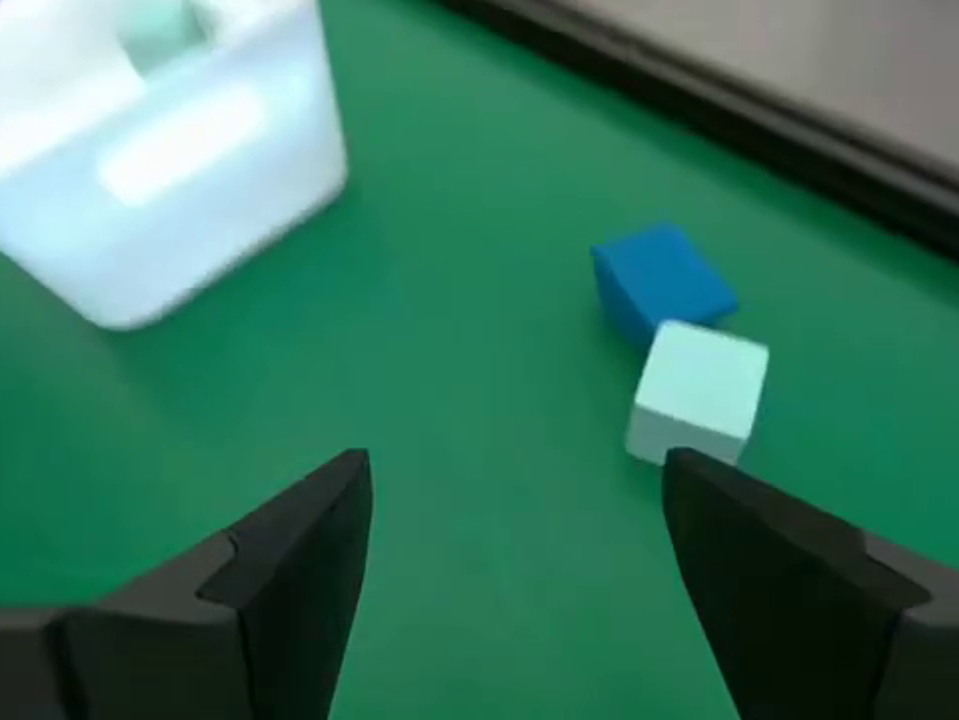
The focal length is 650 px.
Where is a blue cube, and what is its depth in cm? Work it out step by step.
Position in the image: (662, 279)
Endpoints: (601, 302), (709, 266)
Apparent size = √((709 − 601)² + (302 − 266)²) = 114 px
Real size ≈ 3.4 cm
Distance = focal length × real size / apparent size = 650 × 3.4 / 114 = 19.4 cm
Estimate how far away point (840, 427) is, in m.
0.18
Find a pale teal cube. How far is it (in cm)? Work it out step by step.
Position in the image: (702, 393)
Endpoints: (637, 384), (755, 414)
Apparent size = √((755 − 637)² + (414 − 384)²) = 122 px
Real size ≈ 2.9 cm
Distance = focal length × real size / apparent size = 650 × 2.9 / 122 = 15.5 cm
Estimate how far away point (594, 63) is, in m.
0.28
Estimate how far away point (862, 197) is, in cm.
22.1
